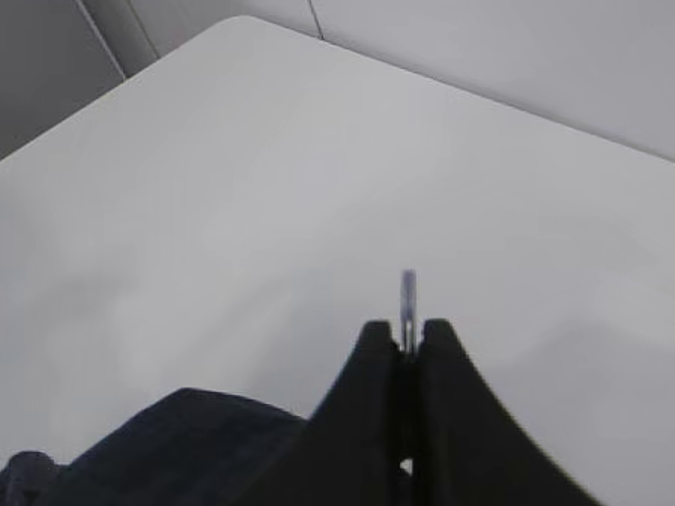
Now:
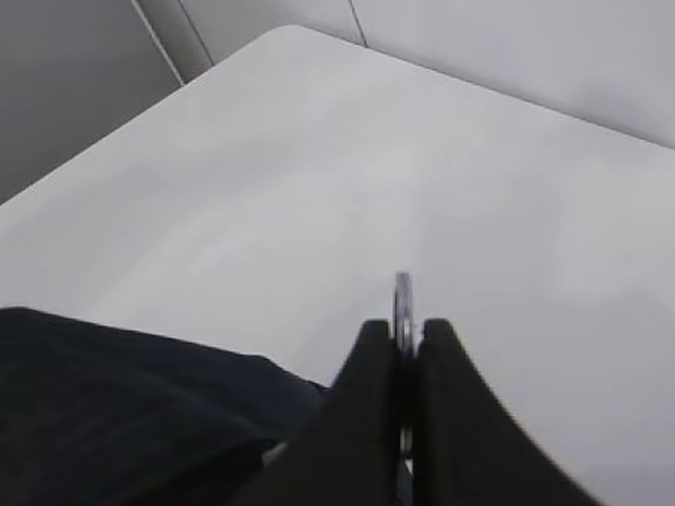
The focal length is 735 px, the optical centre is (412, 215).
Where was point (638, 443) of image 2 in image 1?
[606, 430]
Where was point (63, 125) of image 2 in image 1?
out of view
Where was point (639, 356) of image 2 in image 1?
[605, 347]
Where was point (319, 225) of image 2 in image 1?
[282, 221]
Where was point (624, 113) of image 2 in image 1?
[583, 111]
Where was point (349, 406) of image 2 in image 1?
on the gripper
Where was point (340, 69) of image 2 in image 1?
[296, 63]
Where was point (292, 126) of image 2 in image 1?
[249, 121]
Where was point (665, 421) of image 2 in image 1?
[631, 408]
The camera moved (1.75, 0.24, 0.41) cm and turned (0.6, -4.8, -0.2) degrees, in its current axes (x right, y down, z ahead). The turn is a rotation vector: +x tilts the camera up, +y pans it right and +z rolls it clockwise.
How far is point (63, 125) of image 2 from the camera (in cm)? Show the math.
Match in image 1: out of view, so can't triangulate
Estimated depth ≈ 112.2 cm
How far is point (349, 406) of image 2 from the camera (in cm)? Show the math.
Match in image 1: it moves with the camera, so can't triangulate
Estimated depth ≈ 9.1 cm
